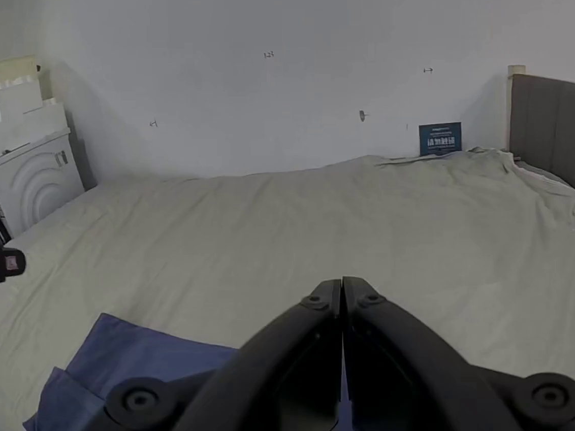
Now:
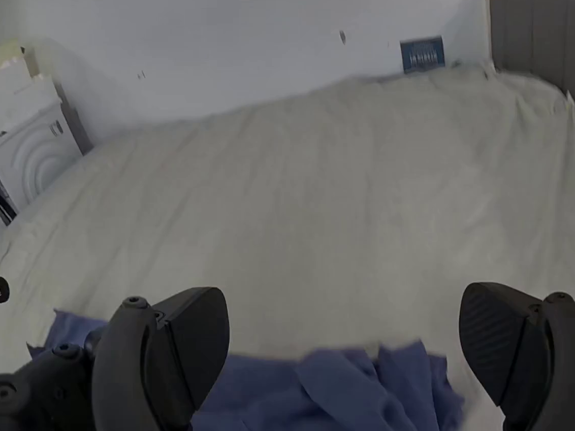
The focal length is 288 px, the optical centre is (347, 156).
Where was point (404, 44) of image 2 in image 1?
[422, 128]
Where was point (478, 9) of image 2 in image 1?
[499, 95]
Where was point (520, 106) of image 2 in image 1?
[540, 210]
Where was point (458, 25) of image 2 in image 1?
[478, 110]
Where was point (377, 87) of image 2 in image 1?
[394, 173]
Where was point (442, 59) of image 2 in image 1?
[459, 144]
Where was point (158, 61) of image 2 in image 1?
[172, 111]
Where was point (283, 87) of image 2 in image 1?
[296, 158]
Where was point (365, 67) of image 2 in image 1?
[382, 147]
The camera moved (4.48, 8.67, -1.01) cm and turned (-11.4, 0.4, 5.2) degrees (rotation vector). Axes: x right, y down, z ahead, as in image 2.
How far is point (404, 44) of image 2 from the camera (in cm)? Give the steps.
Same point in image 1: (422, 128)
Lens distortion: too large to triangulate
Depth: about 110.2 cm
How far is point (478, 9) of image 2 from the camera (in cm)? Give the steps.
Same point in image 1: (499, 95)
Lens distortion: too large to triangulate
Depth: about 101.5 cm
